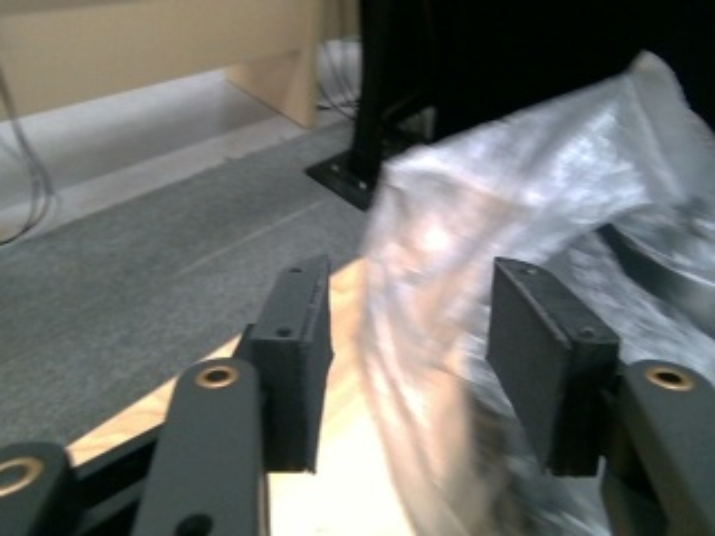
Checking pixel column 144, row 298 against pixel column 664, row 374, the one with less depth is pixel column 664, row 374.
From the viewpoint of this photo, pixel column 421, row 32 is 146 cm away.
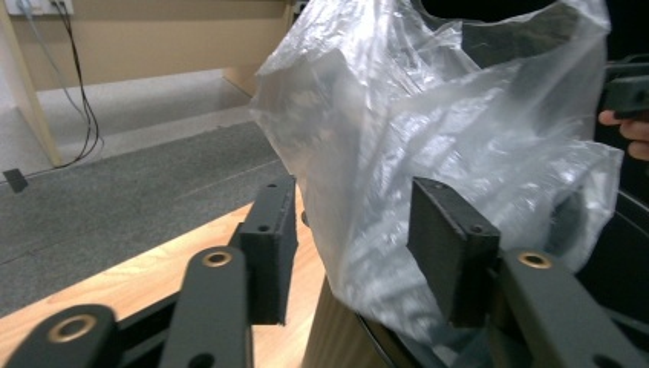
Checking pixel column 253, row 161 against pixel column 196, row 275, the one with less depth is pixel column 196, row 275.
From the viewpoint of this photo, pixel column 218, row 258 is 7 cm away.
